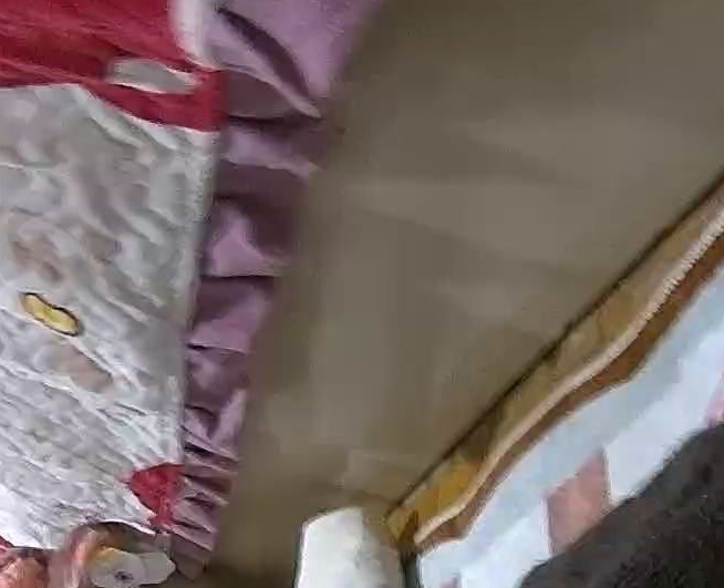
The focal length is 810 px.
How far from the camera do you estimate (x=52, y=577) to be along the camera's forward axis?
0.801 m

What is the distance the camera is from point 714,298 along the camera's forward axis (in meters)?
0.322

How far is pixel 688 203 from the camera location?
1.216ft

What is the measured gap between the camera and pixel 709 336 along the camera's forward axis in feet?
1.047
